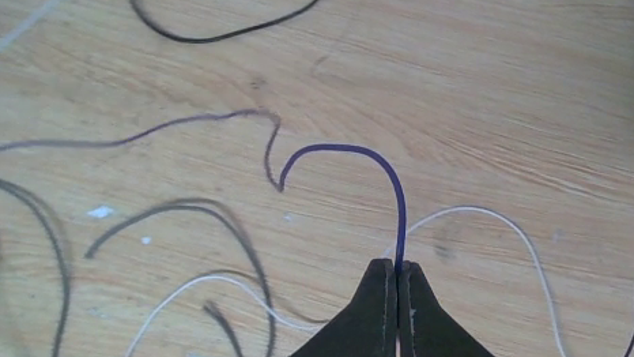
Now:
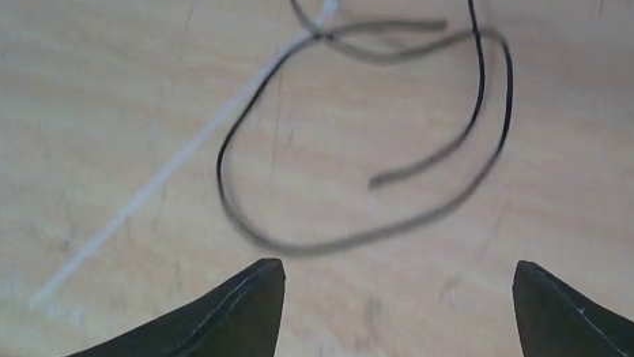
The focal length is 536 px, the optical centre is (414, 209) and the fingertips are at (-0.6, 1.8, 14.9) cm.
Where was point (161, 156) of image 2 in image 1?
out of view
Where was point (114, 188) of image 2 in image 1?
out of view
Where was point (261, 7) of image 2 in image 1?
out of view
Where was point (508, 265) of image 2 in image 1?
[364, 45]
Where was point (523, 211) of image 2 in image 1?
[373, 6]
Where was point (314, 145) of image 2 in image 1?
out of view
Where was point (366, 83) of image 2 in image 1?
out of view
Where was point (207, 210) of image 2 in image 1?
[116, 11]
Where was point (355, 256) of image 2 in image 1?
[242, 43]
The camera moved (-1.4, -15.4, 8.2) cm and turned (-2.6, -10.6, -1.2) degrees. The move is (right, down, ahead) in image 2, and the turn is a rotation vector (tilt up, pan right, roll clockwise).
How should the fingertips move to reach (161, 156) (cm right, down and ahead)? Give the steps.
Match in image 1: out of view, so can't triangulate
Depth by eye ≈ 30.7 cm
Right of the camera = (x - centre x) × depth / focal length = (161 - 414) × 30.7 / 536 = -14.5 cm
Down from the camera = (y - centre y) × depth / focal length = (156 - 209) × 30.7 / 536 = -3.0 cm
Offset = (right, down, depth) - fingertips = (-14.5, -3.0, 30.7) - (-0.6, 1.8, 14.9) = (-13.9, -4.8, 15.8) cm
Between the fingers? no
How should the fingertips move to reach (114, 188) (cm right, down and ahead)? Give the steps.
Match in image 1: out of view, so can't triangulate
Depth by eye ≈ 31.1 cm
Right of the camera = (x - centre x) × depth / focal length = (114 - 414) × 31.1 / 536 = -17.4 cm
Down from the camera = (y - centre y) × depth / focal length = (188 - 209) × 31.1 / 536 = -1.2 cm
Offset = (right, down, depth) - fingertips = (-17.4, -1.2, 31.1) - (-0.6, 1.8, 14.9) = (-16.8, -3.0, 16.2) cm
Between the fingers? no
